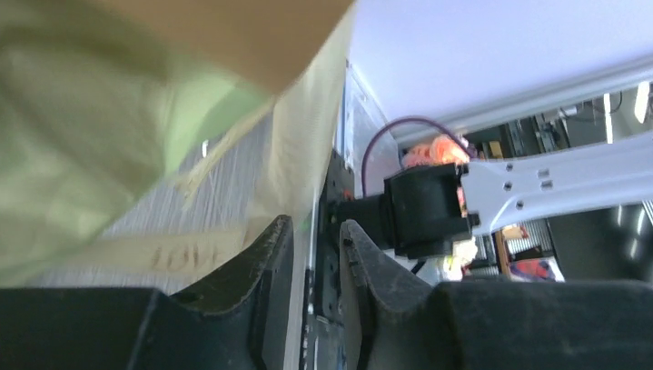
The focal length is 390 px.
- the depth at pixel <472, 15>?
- About 54.8 centimetres
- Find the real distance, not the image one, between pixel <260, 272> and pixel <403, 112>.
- About 68.9 centimetres
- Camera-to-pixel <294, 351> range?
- About 33.4 centimetres
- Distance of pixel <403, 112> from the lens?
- About 74.0 centimetres
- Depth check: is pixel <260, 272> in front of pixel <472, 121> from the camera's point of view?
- Yes
